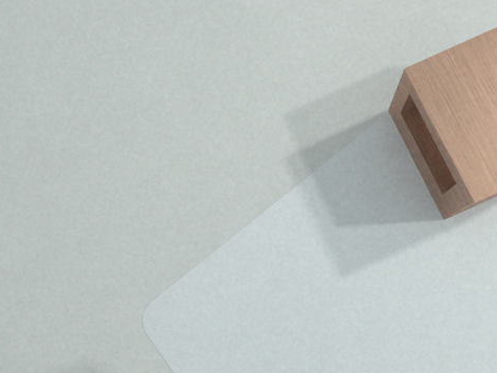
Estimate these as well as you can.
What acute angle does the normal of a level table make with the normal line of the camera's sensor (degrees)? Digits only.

16

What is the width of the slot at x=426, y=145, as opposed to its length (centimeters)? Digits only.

2.1

